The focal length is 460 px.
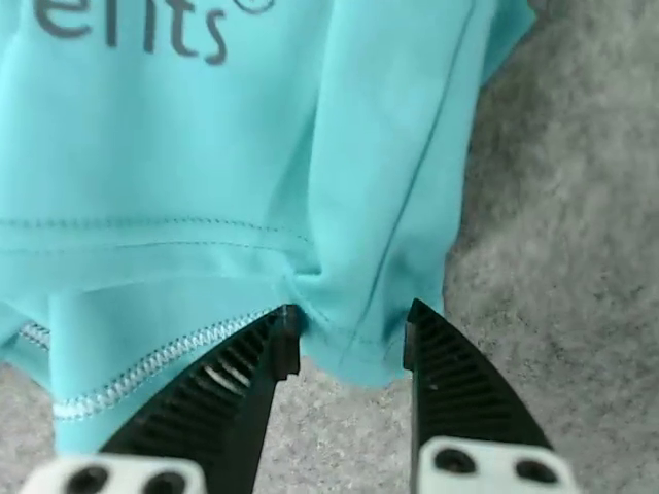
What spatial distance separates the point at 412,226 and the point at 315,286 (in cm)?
3.2

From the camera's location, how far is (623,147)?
145mm

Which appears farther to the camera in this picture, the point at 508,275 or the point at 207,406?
the point at 508,275

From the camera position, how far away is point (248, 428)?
0.097m

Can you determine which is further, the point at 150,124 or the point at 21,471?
the point at 21,471

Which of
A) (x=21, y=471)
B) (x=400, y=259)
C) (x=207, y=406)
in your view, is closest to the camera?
(x=207, y=406)

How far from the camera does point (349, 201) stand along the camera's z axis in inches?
4.82

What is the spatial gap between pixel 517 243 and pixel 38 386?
19.1 centimetres

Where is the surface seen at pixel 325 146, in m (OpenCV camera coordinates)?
(-0.001, -0.027, 0.121)

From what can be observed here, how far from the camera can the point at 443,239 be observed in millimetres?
133

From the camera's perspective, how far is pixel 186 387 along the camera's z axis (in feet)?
0.319

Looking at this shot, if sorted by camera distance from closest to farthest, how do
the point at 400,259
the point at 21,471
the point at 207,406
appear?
the point at 207,406, the point at 400,259, the point at 21,471

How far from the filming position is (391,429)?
17.5 cm

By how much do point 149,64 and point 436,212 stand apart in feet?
0.290

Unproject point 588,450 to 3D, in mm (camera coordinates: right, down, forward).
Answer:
(94, 73, 168)

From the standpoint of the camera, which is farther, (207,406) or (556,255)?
(556,255)

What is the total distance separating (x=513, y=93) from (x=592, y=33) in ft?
0.090

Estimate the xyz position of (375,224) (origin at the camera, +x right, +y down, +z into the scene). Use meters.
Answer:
(0.012, -0.007, 0.123)

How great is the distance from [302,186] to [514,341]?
0.092 meters

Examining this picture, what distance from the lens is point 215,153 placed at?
0.443ft

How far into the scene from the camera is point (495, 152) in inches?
5.86

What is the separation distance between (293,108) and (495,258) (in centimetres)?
8.3

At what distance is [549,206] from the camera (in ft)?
0.495
